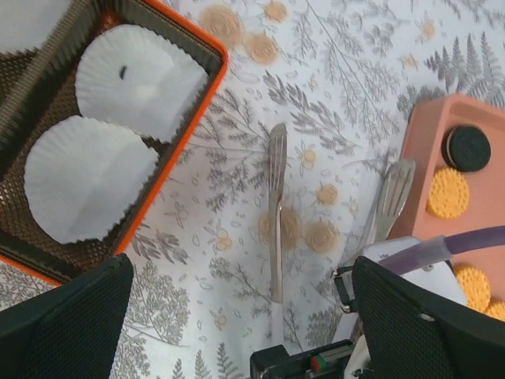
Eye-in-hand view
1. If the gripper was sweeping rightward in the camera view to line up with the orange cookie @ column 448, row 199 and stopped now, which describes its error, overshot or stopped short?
Stopped short.
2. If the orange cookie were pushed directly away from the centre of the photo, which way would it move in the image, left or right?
Right.
